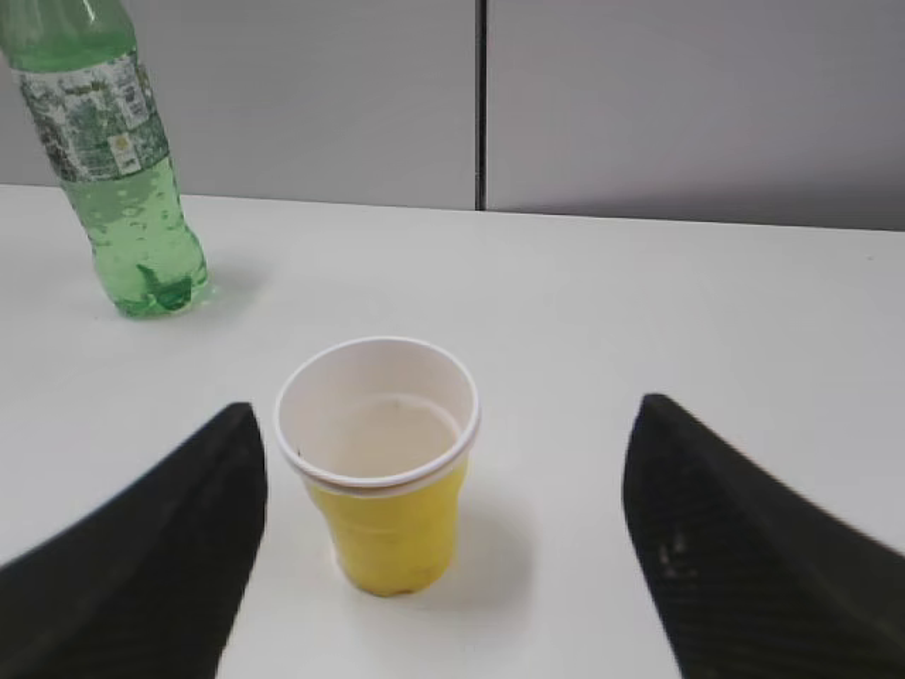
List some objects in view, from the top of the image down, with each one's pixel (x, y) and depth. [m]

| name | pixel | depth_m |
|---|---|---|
| green plastic bottle | [79, 74] | 0.324 |
| yellow and white cup | [379, 432] | 0.281 |

